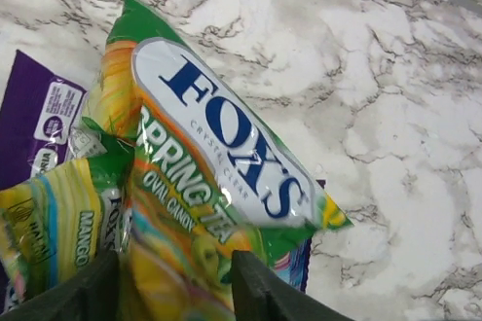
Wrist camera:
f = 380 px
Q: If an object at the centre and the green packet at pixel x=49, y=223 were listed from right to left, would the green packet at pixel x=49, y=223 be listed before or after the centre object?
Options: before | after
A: after
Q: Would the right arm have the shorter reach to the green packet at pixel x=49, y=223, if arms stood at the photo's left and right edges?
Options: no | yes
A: no
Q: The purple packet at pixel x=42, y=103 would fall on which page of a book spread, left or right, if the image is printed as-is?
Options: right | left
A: left
